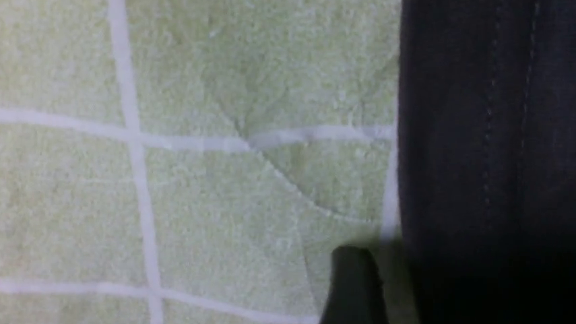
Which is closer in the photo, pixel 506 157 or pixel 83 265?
pixel 506 157

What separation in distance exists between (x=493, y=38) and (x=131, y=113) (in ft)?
0.205

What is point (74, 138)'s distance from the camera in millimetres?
111

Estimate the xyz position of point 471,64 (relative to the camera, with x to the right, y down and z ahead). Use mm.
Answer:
(30, -16, 99)

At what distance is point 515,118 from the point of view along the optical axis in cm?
10.3

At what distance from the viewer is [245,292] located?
0.126 meters

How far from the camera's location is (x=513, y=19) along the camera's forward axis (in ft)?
0.316

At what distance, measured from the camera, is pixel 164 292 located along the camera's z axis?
0.419 feet

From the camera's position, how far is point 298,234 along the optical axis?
119 mm

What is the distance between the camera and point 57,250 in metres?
0.123

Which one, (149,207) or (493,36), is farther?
(149,207)

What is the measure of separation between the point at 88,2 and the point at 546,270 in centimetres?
9.3

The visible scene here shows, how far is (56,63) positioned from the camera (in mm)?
103

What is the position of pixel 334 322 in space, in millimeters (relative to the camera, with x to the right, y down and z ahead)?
(7, 24, 92)

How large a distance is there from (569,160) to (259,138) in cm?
5.3

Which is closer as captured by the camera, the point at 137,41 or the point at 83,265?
the point at 137,41

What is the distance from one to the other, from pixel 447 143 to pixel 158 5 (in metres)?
0.053

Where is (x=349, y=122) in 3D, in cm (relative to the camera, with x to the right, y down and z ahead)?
(1.1, -0.7, 11.0)

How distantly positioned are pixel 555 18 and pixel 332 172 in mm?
45

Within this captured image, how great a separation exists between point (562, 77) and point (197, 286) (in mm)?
79

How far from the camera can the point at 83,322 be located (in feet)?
0.434
